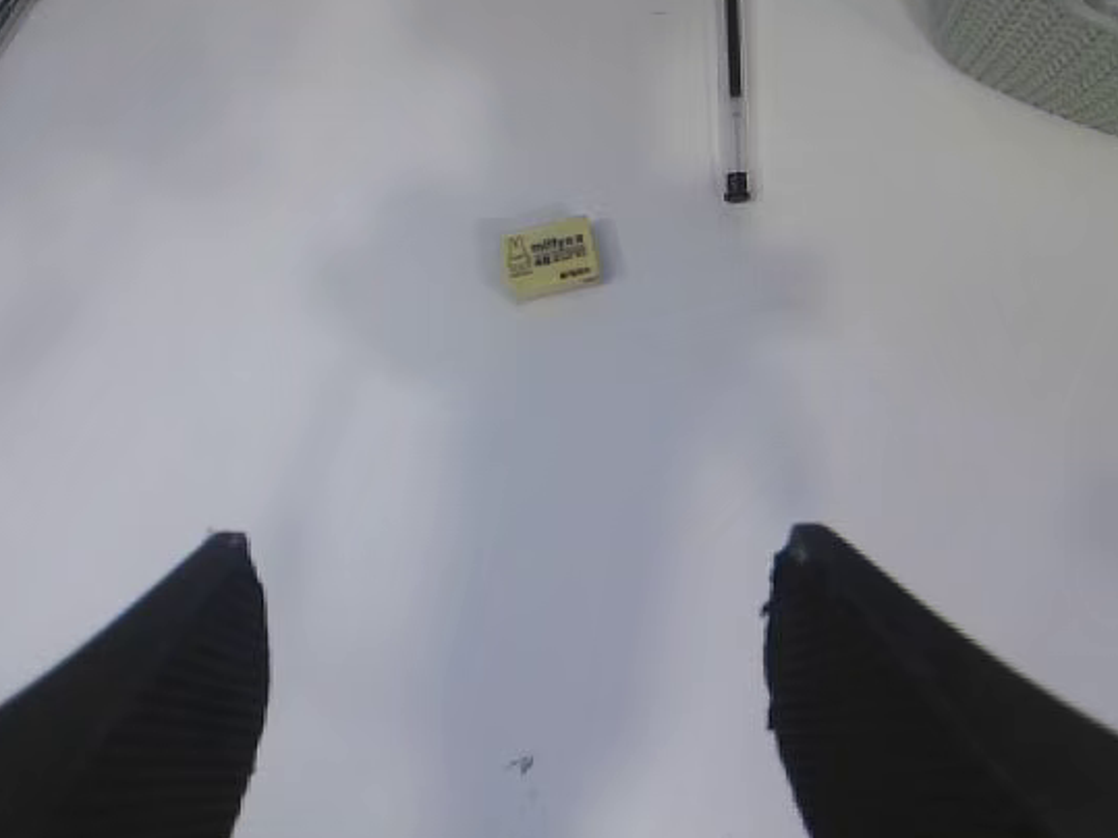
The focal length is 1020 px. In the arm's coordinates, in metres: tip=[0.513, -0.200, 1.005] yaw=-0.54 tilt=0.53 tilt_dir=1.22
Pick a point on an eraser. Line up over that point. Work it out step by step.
Eraser: pixel (550, 258)
Spot straight below the gripper: (569, 482)
Offset right in the picture ≈ -0.005 m
Offset up in the picture ≈ 0.074 m
Picture right, in the arm's axes = (cos(yaw), sin(yaw)) = (cos(-0.54), sin(-0.54)) = (0.858, -0.514)
Picture up, in the arm's axes = (-sin(yaw), cos(yaw)) = (0.514, 0.858)
Move = offset right × picture right + offset up × picture up = -0.005 × (0.858, -0.514) + 0.074 × (0.514, 0.858) = (0.034, 0.066) m
New position = tip + move = (0.513, -0.200) + (0.034, 0.066) = (0.547, -0.134) m
Length of the move = √(0.034² + 0.066²) = 0.074 m
Lined up before moving (within 0.02 m)? 0.074 ≥ 0.02, so no
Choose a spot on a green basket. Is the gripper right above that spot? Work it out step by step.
Green basket: pixel (1017, 21)
Spot straight below the gripper: (569, 482)
Offset right in the picture ≈ 0.130 m
Offset up in the picture ≈ 0.131 m
Picture right, in the arm's axes = (cos(yaw), sin(yaw)) = (cos(-0.54), sin(-0.54)) = (0.858, -0.514)
Picture up, in the arm's axes = (-sin(yaw), cos(yaw)) = (0.514, 0.858)
Move = offset right × picture right + offset up × picture up = 0.130 × (0.858, -0.514) + 0.131 × (0.514, 0.858) = (0.179, 0.046) m
New position = tip + move = (0.513, -0.200) + (0.179, 0.046) = (0.692, -0.154) m
Length of the move = √(0.179² + 0.046²) = 0.185 m
Lined up (within 0.02 m)? 0.185 ≥ 0.02, so no
